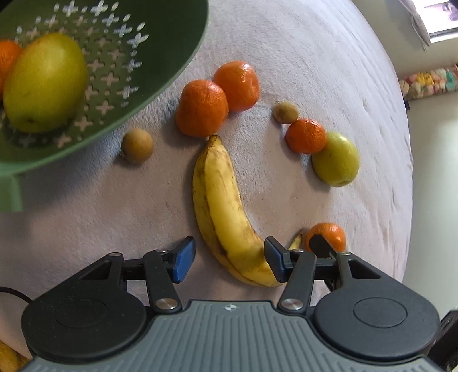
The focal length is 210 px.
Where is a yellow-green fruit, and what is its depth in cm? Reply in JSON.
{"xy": [137, 145], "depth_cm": 13.0}
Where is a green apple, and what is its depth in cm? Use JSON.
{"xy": [336, 164], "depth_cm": 22.7}
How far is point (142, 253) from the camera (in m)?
0.143
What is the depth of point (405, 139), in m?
0.724
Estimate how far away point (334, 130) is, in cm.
29.4
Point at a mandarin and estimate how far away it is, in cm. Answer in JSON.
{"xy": [236, 76], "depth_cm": 16.3}
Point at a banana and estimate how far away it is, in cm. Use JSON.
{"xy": [228, 233], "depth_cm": 15.0}
